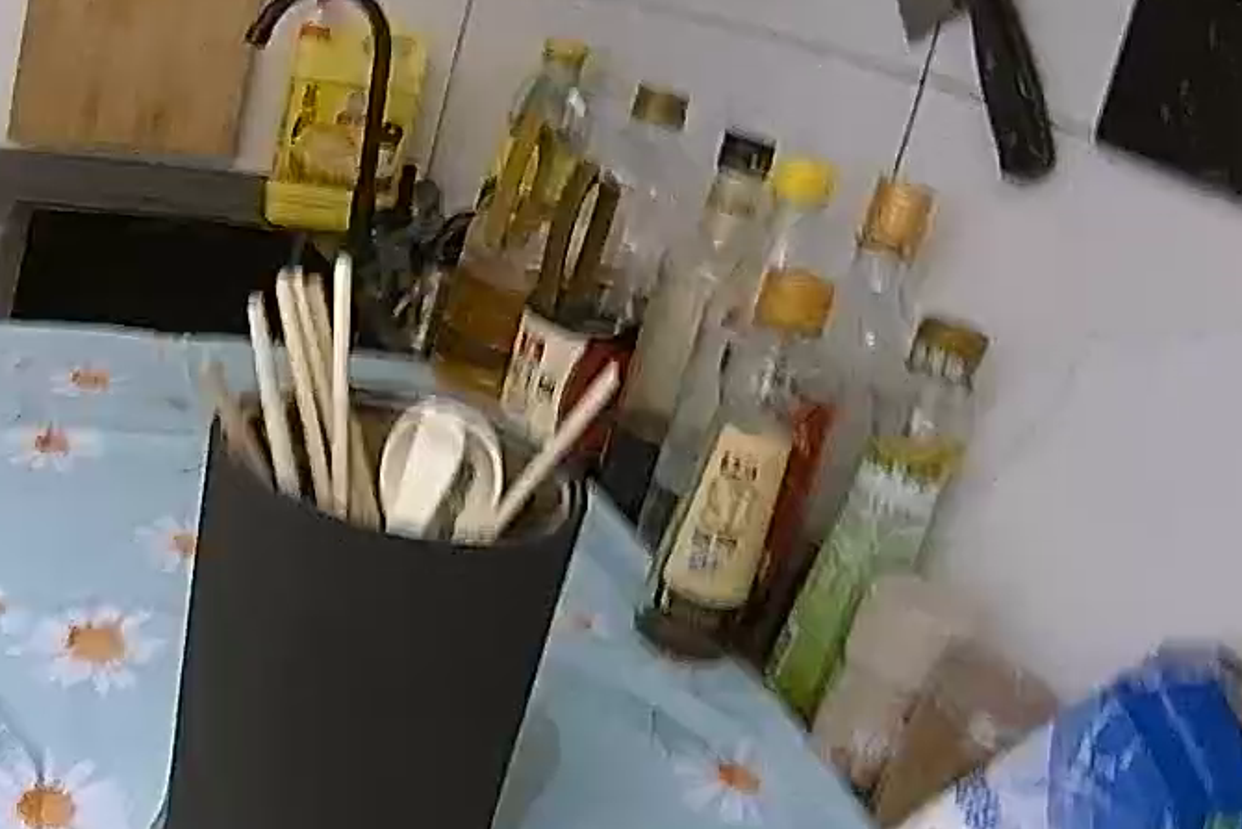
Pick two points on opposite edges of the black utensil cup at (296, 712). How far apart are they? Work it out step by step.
Actual size ~ 10.0 cm
Endpoints: (177, 694), (514, 747)
Size in pixels = sqrt((514 - 177)**2 + (747 - 694)**2) = 341 px
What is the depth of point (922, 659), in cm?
47.7
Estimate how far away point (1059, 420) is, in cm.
48.3
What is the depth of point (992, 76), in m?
0.489
